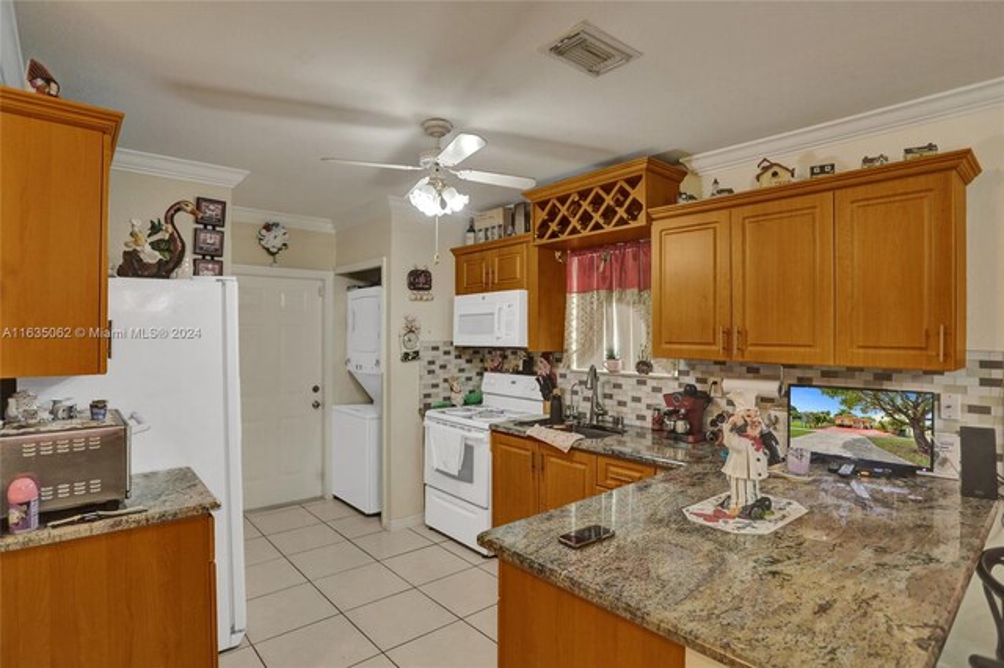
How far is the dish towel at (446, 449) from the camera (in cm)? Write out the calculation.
Edges: (446, 429), (446, 473)
Actual span ~ 32.9 cm
Span in pixels = 473 - 429 = 44 px
Focal length ~ 520 px
Distance = focal length * actual span / span in pixels = 520 * 32.9 / 44 = 388.8 cm
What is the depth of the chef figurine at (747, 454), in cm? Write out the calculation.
Edges: (742, 407), (747, 505)
Actual span ~ 32.7 cm
Span in pixels = sqrt((747 - 742)**2 + (505 - 407)**2) = 98 px
Distance = focal length * actual span / span in pixels = 520 * 32.7 / 98 = 173.5 cm
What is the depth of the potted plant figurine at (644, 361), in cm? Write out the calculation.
Edges: (641, 344), (645, 375)
Actual span ~ 20.3 cm
Span in pixels = sqrt((645 - 641)**2 + (375 - 344)**2) = 31 px
Distance = focal length * actual span / span in pixels = 520 * 20.3 / 31 = 340.5 cm
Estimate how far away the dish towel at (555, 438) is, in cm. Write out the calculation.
Edges: (526, 429), (579, 440)
Actual span ~ 32.4 cm
Span in pixels = sqrt((579 - 526)**2 + (440 - 429)**2) = 54 px
Distance = focal length * actual span / span in pixels = 520 * 32.4 / 54 = 312.0 cm
